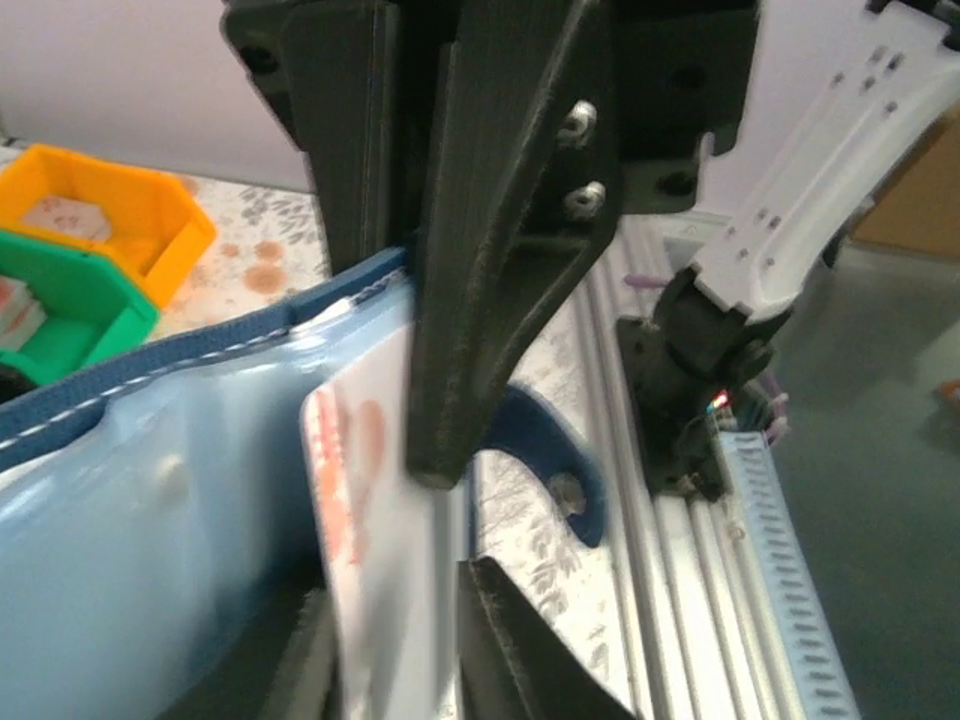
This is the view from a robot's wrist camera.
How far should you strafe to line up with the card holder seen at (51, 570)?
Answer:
left by 1.3in
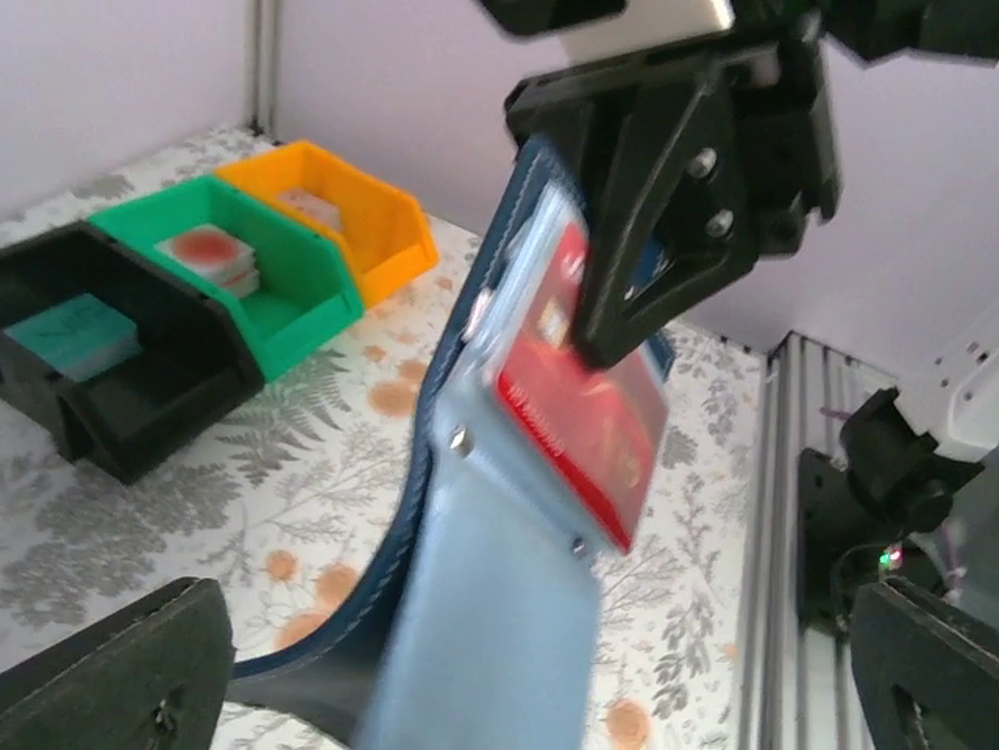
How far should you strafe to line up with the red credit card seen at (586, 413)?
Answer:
right by 0.5in
